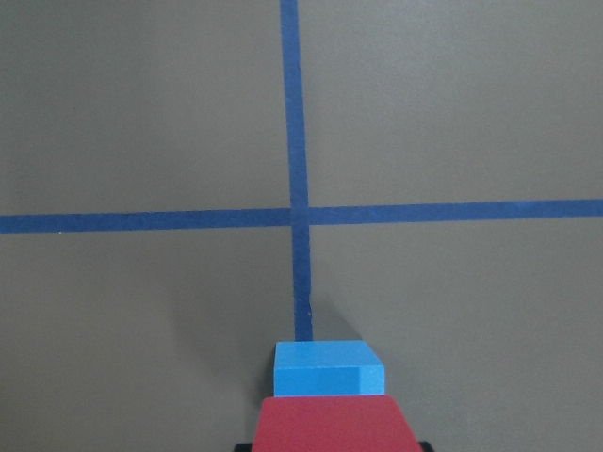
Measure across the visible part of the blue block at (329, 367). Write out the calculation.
Actual size ≈ 4.9 cm
Edge pixels: (274, 369), (384, 367)
Apparent size = √((384 − 274)² + (369 − 367)²) = 110 px
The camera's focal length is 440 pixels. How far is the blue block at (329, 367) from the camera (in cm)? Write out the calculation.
Depth = focal length × actual size / apparent size = 440 × 4.9 / 110 = 19.6 cm
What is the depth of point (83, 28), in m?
0.243
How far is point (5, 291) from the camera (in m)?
0.239
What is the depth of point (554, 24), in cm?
25.1
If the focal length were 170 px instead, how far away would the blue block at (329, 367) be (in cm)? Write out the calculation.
Depth = focal length × actual size / apparent size = 170 × 4.9 / 110 = 7.6 cm
